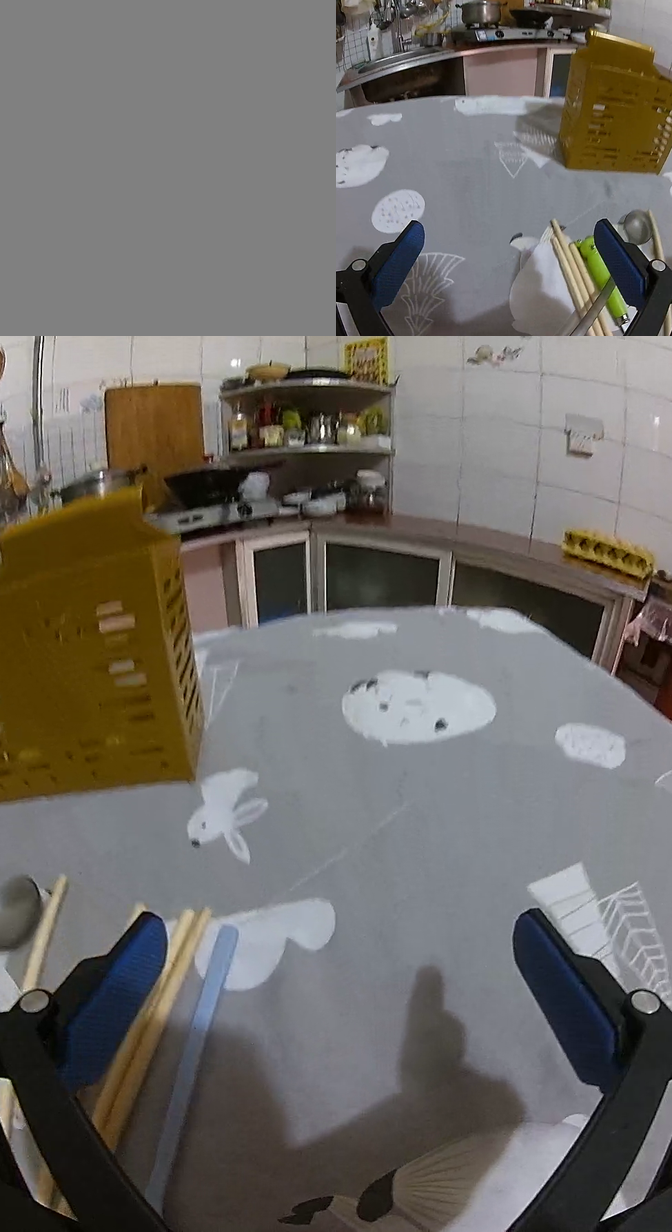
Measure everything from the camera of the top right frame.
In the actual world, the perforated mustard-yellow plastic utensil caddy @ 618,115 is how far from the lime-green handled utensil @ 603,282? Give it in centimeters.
approx 16.7 centimeters
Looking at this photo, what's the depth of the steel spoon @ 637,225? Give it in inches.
It's roughly 6.8 inches from the lens.
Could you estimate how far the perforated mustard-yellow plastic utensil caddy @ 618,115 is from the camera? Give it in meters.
0.193 meters or so.
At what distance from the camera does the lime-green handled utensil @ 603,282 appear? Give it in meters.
I'd say 0.133 meters.
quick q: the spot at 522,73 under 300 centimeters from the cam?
yes
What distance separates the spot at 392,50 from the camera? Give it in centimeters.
About 106.3 centimeters from the camera.
